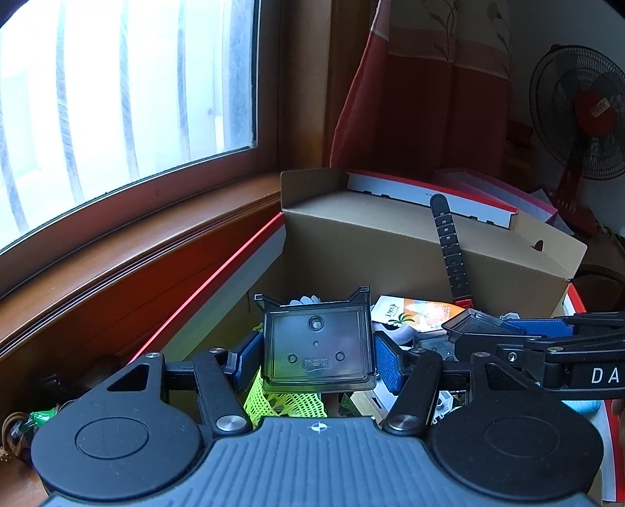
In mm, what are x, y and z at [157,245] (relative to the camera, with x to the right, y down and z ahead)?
(-184, -23, 293)

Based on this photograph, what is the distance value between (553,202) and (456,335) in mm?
888

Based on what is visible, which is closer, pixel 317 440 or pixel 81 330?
pixel 317 440

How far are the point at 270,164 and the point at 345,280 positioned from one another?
0.301 meters

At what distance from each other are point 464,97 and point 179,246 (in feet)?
2.128

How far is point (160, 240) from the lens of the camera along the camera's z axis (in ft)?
0.981

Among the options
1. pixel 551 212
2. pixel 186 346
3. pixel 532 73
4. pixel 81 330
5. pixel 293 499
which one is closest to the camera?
pixel 293 499

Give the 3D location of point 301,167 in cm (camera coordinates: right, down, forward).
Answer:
(-3.5, -17.7, 50.7)

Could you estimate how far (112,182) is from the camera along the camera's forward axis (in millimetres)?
402

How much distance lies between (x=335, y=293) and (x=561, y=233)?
30.3 cm

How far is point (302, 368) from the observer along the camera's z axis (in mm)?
135

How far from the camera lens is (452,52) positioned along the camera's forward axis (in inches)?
17.90

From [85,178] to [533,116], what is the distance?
1.181 m

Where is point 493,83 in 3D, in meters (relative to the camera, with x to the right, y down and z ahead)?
(0.405, -0.427, 0.493)

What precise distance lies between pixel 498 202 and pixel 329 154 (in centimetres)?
31.2

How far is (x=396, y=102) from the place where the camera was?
54.5 centimetres

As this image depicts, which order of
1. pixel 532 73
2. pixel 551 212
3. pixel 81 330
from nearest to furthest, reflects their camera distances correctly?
pixel 81 330 < pixel 551 212 < pixel 532 73

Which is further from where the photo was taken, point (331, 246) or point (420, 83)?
point (420, 83)

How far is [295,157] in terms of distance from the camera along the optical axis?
19.85 inches

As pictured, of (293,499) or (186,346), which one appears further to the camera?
(186,346)

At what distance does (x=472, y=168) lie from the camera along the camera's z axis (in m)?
0.642

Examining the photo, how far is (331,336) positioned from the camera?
5.60 inches

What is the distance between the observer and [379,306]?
0.308m
